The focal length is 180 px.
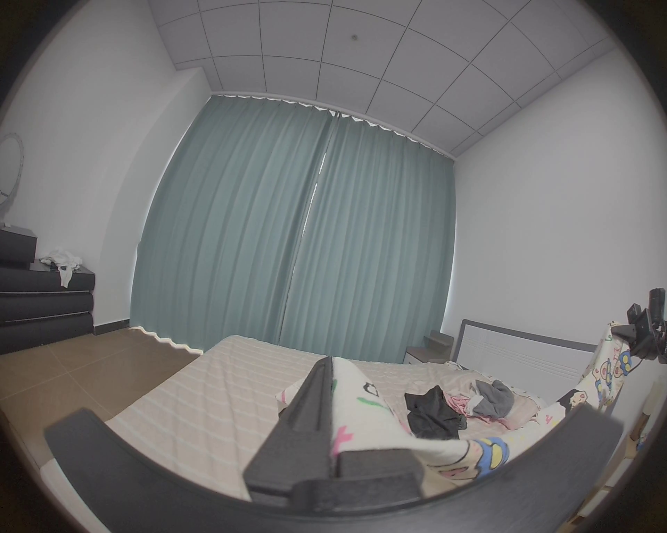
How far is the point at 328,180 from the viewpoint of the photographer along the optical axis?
1.652 m

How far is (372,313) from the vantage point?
165.2 centimetres

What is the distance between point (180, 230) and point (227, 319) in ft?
3.201

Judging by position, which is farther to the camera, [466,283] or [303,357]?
[466,283]

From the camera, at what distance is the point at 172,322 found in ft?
4.462

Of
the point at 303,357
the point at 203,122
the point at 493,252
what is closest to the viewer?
the point at 303,357

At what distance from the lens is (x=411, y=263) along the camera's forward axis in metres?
1.750

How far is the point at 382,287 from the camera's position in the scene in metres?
1.677

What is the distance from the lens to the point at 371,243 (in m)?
1.685

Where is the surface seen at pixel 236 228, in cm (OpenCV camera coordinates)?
(-86.9, -34.2, 148.8)

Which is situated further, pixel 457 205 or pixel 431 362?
pixel 457 205

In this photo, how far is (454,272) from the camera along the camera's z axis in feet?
5.826

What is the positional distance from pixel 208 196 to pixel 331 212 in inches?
47.70

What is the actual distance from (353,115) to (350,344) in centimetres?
253.9

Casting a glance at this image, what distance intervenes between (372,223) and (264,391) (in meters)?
1.578

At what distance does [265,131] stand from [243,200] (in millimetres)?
852

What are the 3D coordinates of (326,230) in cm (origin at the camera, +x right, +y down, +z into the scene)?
(-6.1, -32.5, 161.3)

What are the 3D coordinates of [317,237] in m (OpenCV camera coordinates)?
(-0.138, -0.262, 1.596)

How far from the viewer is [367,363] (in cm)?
127.3

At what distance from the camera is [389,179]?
1.778 m

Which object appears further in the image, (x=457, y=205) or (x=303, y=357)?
(x=457, y=205)

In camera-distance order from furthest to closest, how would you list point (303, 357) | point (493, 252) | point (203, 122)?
1. point (203, 122)
2. point (493, 252)
3. point (303, 357)

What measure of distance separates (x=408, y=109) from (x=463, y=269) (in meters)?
1.863
